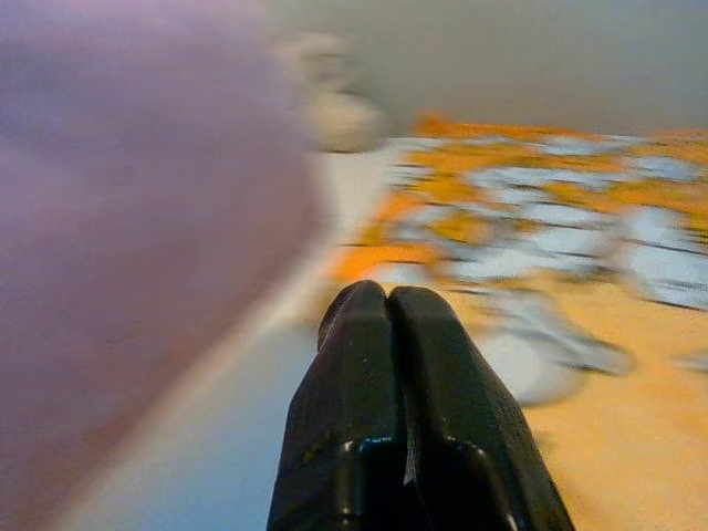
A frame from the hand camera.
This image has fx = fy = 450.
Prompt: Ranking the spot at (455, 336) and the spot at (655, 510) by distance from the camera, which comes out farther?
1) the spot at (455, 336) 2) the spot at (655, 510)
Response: 2)

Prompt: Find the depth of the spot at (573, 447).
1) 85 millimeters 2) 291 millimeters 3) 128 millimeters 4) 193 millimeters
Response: 2)

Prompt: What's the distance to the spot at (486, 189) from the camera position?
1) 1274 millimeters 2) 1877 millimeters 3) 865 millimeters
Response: 3)

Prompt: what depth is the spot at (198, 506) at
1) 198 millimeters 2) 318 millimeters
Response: 2)

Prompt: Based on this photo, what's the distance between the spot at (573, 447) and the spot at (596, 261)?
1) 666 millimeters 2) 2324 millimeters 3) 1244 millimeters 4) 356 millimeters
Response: 4)

